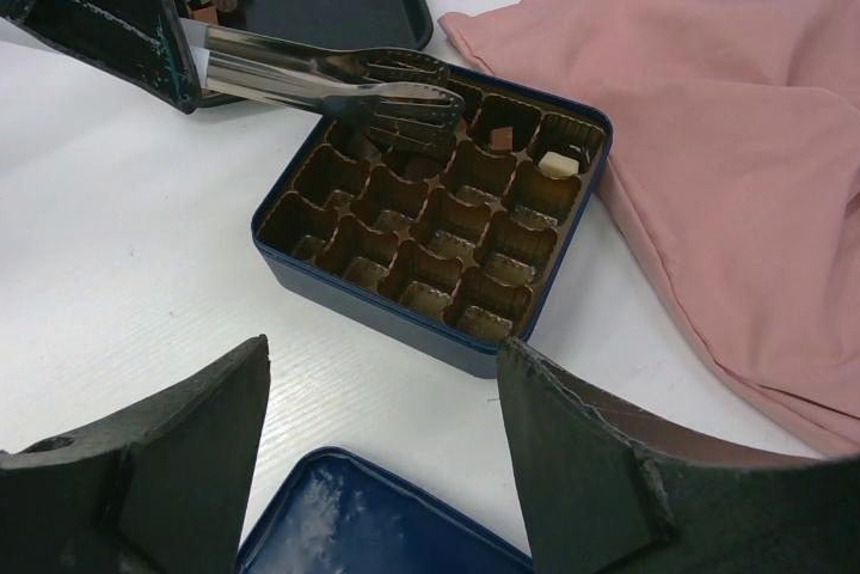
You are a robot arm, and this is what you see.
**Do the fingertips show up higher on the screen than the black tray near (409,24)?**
No.

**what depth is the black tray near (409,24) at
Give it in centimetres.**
It's 46.1 centimetres away.

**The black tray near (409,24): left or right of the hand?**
Hmm, right.

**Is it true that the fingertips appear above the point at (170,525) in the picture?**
Yes.

